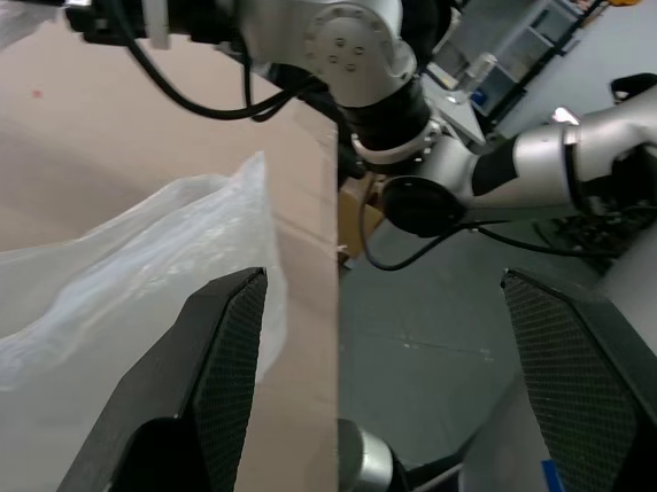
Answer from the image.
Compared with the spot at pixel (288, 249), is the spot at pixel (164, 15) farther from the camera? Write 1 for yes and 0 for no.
0

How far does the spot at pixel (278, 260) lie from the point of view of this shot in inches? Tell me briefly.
13.9 inches, roughly.

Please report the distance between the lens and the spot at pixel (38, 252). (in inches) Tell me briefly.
Roughly 9.3 inches from the viewpoint.

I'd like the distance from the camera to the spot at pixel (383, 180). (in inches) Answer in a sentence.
The camera is 14.1 inches from the spot at pixel (383, 180).

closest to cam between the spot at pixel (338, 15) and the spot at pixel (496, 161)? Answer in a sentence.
The spot at pixel (338, 15) is nearer the lens.

